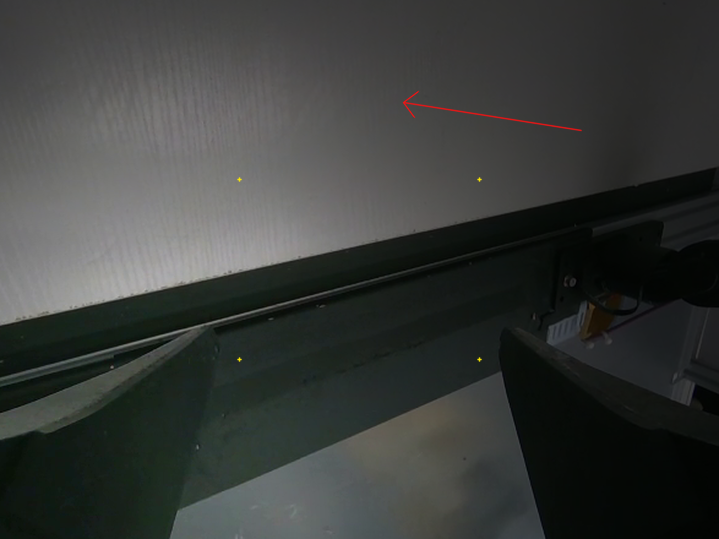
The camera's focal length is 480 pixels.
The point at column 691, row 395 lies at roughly 825 mm from the camera.
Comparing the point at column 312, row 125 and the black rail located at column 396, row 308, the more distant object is the black rail located at column 396, row 308.
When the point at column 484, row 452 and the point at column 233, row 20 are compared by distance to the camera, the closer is the point at column 233, row 20.
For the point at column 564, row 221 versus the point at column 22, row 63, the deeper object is the point at column 564, row 221.
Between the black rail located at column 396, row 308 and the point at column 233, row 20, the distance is 236 mm.
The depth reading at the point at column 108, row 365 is 289 mm.
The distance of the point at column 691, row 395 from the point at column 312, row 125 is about 857 mm.
